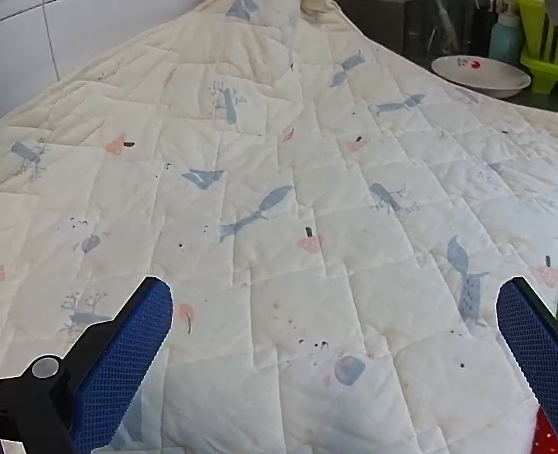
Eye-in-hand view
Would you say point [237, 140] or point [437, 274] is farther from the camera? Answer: I'd go with point [237, 140].
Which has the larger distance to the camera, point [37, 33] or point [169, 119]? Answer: It's point [169, 119].
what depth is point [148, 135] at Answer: The depth is 18.0 inches.
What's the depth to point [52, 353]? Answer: Roughly 10.8 inches from the viewpoint.
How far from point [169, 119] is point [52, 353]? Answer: Just about 12.2 inches.
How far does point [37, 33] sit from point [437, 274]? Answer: Roughly 18.9 inches.
